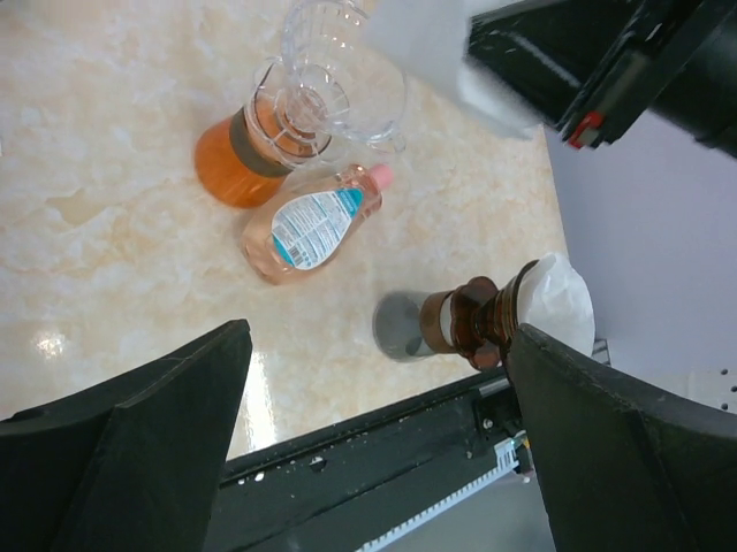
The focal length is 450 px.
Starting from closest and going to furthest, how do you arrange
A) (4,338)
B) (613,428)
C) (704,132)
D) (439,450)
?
(613,428)
(704,132)
(4,338)
(439,450)

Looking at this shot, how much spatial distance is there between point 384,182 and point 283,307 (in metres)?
0.192

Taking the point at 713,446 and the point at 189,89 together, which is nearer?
the point at 713,446

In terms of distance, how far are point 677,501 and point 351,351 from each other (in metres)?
0.466

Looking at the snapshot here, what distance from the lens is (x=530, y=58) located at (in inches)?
8.71

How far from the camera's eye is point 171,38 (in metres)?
0.443

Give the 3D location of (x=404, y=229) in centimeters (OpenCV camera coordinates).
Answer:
(4.0, -6.3, 60.1)

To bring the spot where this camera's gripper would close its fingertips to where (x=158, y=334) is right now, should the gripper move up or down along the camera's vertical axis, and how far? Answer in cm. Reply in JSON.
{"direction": "down", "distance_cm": 3.2}

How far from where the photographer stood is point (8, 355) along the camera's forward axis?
1.094 feet

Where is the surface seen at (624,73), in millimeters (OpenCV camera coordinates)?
(106, -87, 189)

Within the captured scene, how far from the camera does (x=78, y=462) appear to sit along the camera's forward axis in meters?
0.066

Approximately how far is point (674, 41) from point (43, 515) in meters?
0.233

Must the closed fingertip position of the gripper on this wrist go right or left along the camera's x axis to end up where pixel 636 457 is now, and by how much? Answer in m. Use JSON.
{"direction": "right", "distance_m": 0.043}

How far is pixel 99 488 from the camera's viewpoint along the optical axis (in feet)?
0.234

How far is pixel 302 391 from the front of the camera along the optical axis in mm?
476

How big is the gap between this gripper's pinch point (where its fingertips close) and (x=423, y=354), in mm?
415

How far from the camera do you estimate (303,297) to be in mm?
493

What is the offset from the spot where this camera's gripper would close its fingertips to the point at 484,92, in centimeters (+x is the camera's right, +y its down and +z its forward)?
(5.6, -11.5, 8.3)

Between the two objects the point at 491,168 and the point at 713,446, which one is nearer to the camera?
the point at 713,446

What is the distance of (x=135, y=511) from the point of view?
0.268 feet

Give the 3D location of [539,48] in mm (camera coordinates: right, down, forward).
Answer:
(80, -111, 217)

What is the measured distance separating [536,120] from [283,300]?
0.323m

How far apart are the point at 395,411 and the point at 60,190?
16.20 inches

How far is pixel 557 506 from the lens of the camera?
0.353ft

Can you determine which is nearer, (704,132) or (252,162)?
(704,132)

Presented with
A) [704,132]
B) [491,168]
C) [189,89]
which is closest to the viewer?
[704,132]

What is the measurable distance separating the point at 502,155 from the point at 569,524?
2.412 ft
